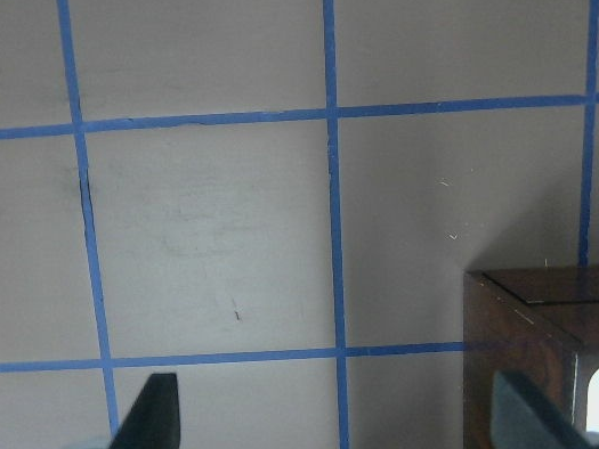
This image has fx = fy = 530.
**Camera-to-spot at (55, 194) range? I need it in cm.**
I'd say 48 centimetres.

**How far into the scene is the spot at (242, 42), counting from the camera? I need it in cm.**
46 centimetres from the camera.

**Need depth of the spot at (64, 38) from the camera. I need it in cm.**
Estimated at 46 centimetres.

**depth of the spot at (41, 243)
I need it in cm.**
Its depth is about 49 centimetres.

**Estimate the true distance between the spot at (41, 243) and the spot at (430, 141). I need it in cm.**
I get 37 centimetres.

**What's the depth to the spot at (425, 140)? I need it in cm.**
Depth: 48 centimetres.

**what is distance of the spot at (70, 367) to the camera
I need it in cm.**
Its depth is about 51 centimetres.

**How far is the spot at (64, 38) located from the spot at (55, 194)? I need it in cm.**
They're about 14 centimetres apart.

